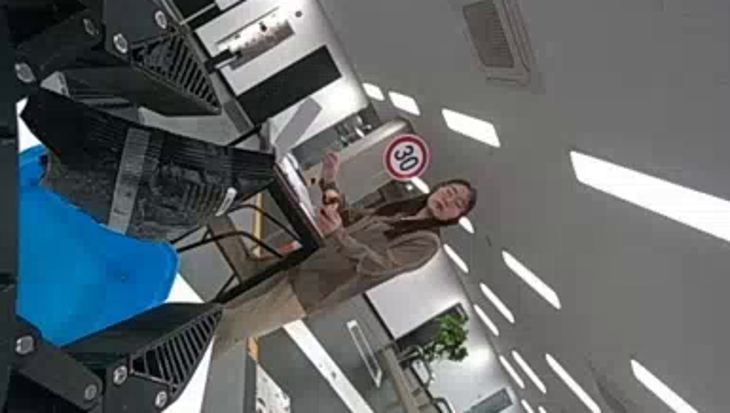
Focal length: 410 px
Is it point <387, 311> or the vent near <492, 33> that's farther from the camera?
Point <387, 311>
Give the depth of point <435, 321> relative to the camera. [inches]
356 inches
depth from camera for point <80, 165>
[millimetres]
155 millimetres
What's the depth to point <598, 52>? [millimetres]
2378 millimetres
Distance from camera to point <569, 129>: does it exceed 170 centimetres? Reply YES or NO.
YES
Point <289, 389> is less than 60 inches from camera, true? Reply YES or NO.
NO
